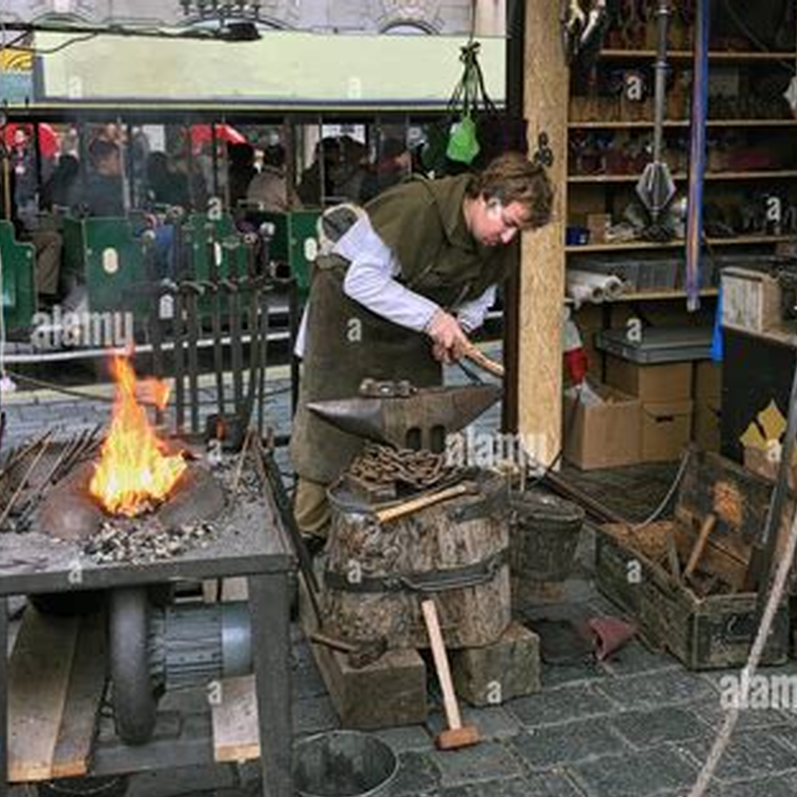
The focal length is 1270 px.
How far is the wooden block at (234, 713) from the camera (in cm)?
347.9
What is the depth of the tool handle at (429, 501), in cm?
457.8
